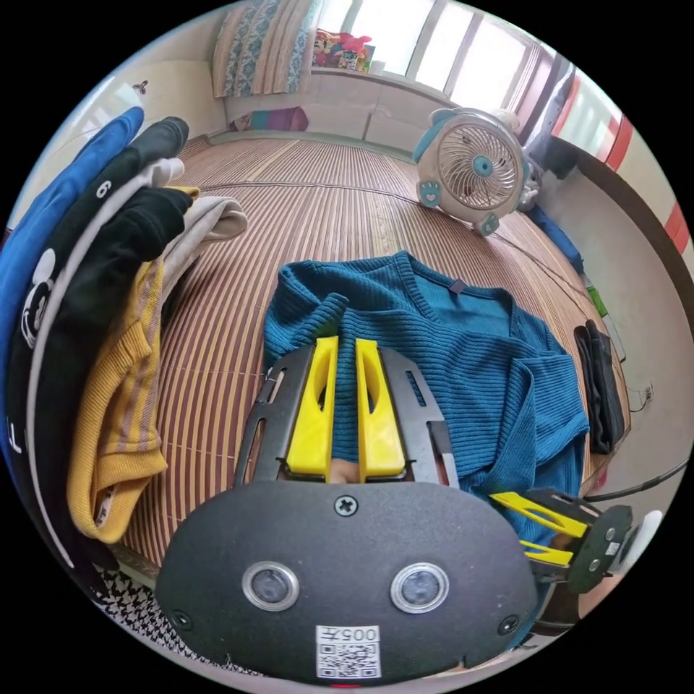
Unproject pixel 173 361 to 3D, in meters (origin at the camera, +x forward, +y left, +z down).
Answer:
(0.165, 0.184, 0.011)

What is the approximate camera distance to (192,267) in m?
0.221

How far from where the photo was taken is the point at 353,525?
42 mm

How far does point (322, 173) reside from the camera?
42.7cm

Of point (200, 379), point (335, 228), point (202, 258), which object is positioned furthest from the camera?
point (335, 228)

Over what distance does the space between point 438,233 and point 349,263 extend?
0.266 m

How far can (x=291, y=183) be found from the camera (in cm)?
37.3

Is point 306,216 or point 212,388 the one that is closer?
point 212,388

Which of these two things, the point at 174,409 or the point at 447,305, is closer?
the point at 174,409

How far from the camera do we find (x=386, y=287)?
0.772 feet

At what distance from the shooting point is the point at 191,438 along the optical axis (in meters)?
0.142

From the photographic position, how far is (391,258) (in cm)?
25.0

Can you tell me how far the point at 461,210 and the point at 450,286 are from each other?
0.313 meters

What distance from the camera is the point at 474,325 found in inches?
10.16

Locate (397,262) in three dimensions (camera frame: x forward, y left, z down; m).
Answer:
(0.243, -0.062, -0.114)

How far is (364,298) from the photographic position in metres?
0.216

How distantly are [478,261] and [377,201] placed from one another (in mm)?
251

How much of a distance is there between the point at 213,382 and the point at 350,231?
0.286m

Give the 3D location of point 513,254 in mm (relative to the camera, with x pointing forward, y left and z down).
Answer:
(444, -487, -289)

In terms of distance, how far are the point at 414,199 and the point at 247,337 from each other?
1.738ft

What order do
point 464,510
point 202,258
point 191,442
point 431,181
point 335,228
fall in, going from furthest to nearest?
point 431,181, point 335,228, point 202,258, point 191,442, point 464,510

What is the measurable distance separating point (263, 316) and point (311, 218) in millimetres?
211

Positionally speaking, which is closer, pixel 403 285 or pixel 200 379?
pixel 200 379
